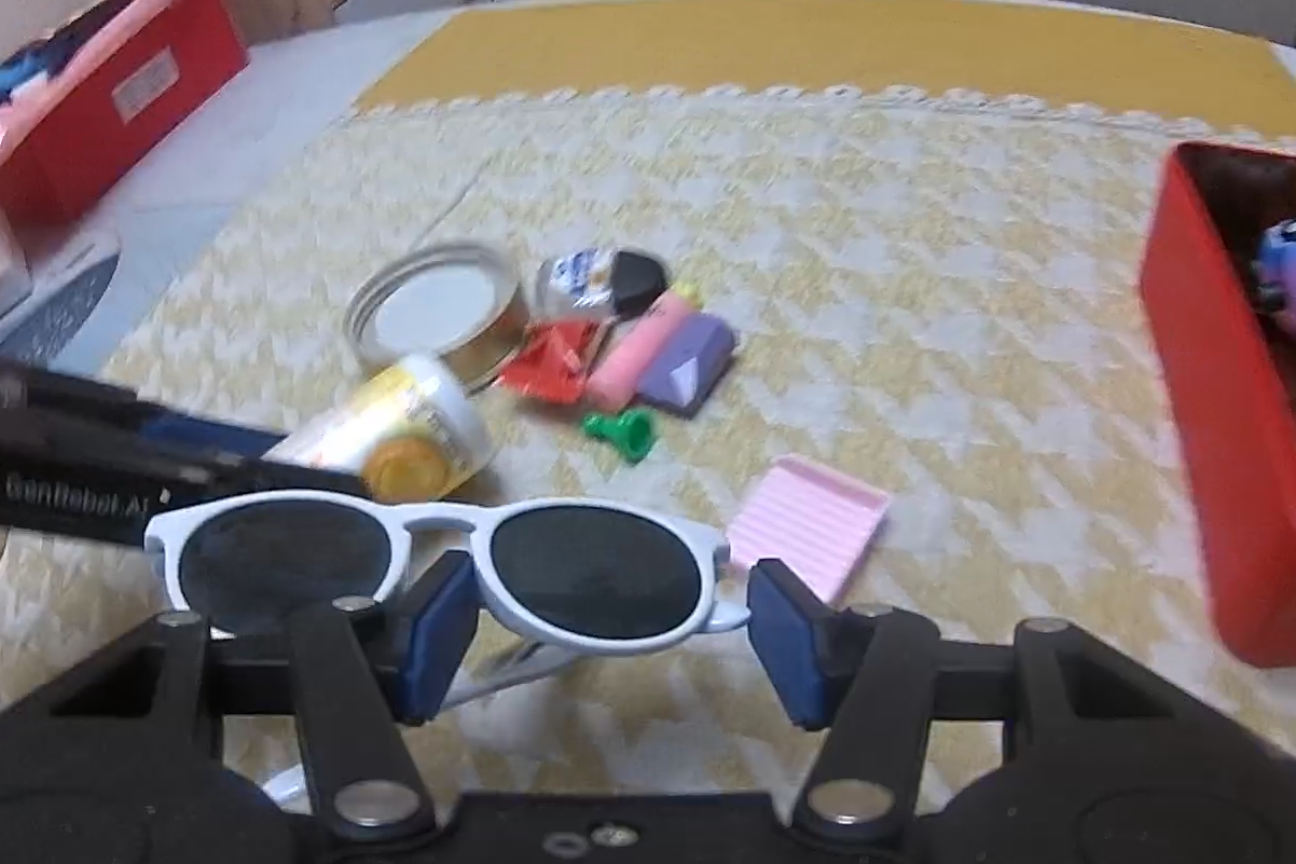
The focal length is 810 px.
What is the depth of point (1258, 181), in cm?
23.6
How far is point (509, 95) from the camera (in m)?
0.498
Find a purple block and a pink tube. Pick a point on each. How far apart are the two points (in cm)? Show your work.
Purple block: at (690, 361), depth ≈ 27.8 cm
Pink tube: at (612, 385), depth ≈ 28.0 cm
Offset across the image ≈ 2.8 cm
Depth offset = 28.0 - 27.8 = 0.2 cm
Straight-line distance = √(offset across the image² + depth offset²) = √(2.8² + 0.2²) = 2.8 cm
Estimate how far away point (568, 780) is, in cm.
19.8
